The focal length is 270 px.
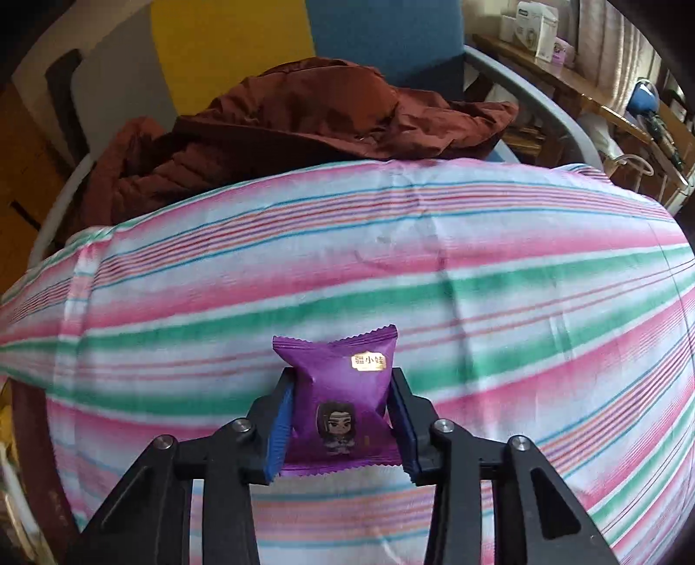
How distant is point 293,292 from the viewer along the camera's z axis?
5.84 inches

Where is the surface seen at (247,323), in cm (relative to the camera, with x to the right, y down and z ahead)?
(-5.3, 1.1, 14.4)

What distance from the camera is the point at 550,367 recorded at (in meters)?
0.116

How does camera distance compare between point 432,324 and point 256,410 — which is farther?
point 432,324

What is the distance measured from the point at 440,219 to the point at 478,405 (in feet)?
0.375

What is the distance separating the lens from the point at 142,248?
0.590 ft

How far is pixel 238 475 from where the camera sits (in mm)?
56

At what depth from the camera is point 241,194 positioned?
187mm

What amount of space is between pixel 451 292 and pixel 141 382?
0.201 m

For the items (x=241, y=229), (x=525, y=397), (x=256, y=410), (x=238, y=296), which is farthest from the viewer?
(x=241, y=229)

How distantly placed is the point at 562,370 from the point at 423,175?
6.43 inches

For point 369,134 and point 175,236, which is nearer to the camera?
point 175,236

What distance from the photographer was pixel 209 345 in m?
0.141

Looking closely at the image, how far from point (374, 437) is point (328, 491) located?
0.048m

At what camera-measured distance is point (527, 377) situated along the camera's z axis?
11.7 cm

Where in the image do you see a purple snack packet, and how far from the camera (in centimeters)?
(339, 391), 9.6 centimeters

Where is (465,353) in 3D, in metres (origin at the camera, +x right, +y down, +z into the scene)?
(0.065, 0.026, 0.127)

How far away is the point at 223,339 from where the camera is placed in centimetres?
14.1
